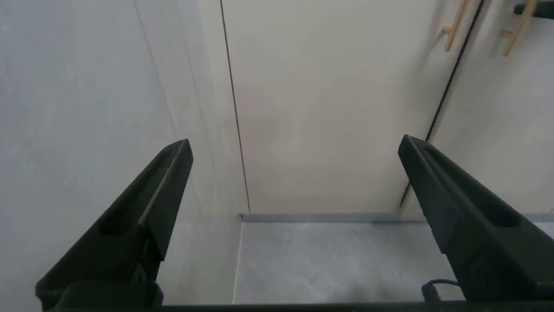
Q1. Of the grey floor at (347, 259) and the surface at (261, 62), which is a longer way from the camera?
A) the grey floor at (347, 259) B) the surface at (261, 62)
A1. A)

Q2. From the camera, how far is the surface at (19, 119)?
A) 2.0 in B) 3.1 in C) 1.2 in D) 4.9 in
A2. D)

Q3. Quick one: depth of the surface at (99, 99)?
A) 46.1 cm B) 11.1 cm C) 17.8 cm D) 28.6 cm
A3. C)

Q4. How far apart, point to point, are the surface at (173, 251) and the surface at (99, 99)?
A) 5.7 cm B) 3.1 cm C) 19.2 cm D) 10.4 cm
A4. C)

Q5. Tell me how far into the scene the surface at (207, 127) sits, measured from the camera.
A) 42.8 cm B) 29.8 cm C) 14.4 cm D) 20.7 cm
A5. A)

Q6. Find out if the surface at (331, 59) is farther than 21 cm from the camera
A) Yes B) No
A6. A)

